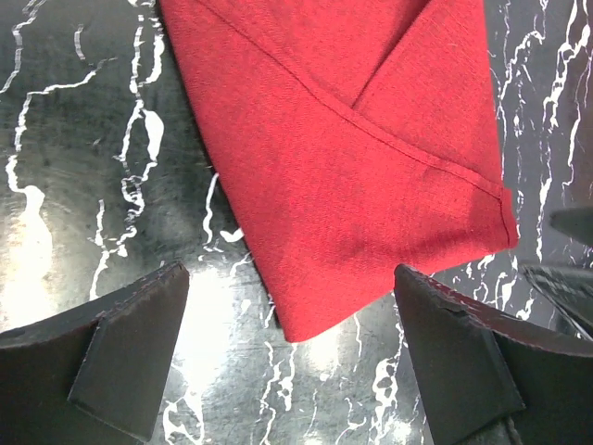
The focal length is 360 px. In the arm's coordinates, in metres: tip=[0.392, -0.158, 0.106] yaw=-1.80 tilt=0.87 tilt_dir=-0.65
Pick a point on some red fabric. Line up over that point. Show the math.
Red fabric: at (345, 113)
Where the gripper would land: (231, 242)
Error right in the image ≈ 0.075 m
Error up in the image ≈ 0.086 m
Image right, in the arm's axes = (cos(yaw), sin(yaw)) = (cos(-1.80), sin(-1.80)) = (-0.227, -0.974)
Image up, in the arm's axes = (-sin(yaw), cos(yaw)) = (0.974, -0.227)
Move = error right · image right + error up · image up = 0.075 · (-0.227, -0.974) + 0.086 · (0.974, -0.227) = (0.067, -0.093) m
Target = tip + move = (0.392, -0.158) + (0.067, -0.093) = (0.459, -0.251) m
Distance to move = √(0.067² + (-0.093)²) = 0.115 m
Lined up already (within 0.02 m)? 0.115 ≥ 0.02, so no
